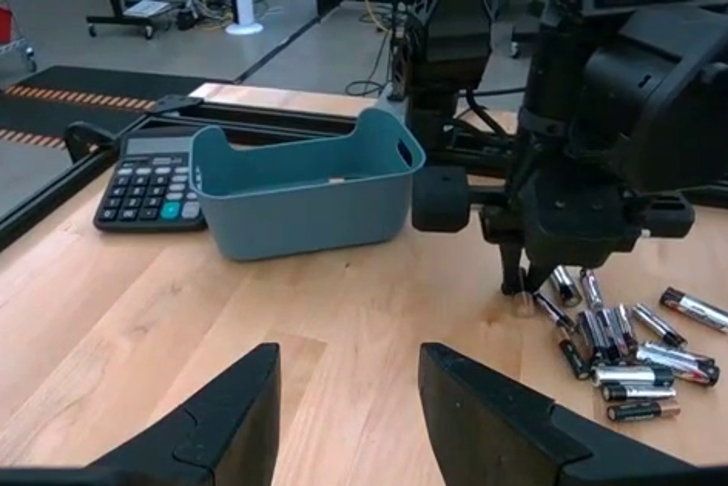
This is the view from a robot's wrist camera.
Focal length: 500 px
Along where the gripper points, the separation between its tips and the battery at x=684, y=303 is 26.2cm.
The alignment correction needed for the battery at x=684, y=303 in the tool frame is 28.1cm right and 9.1cm down.
